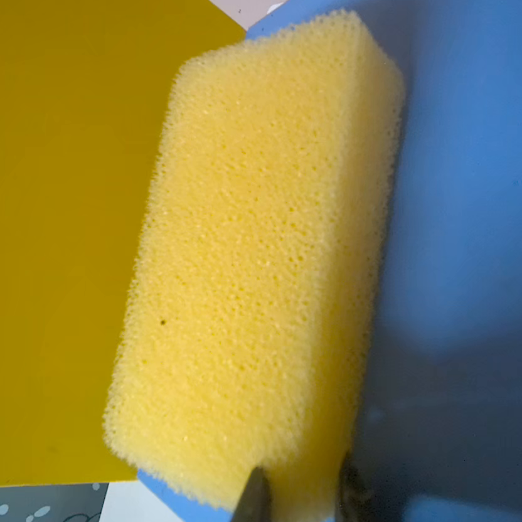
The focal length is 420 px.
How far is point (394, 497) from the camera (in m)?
0.089
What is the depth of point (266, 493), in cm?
8.4
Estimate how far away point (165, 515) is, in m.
0.392
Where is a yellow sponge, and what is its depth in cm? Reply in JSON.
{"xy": [253, 288], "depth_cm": 10.2}
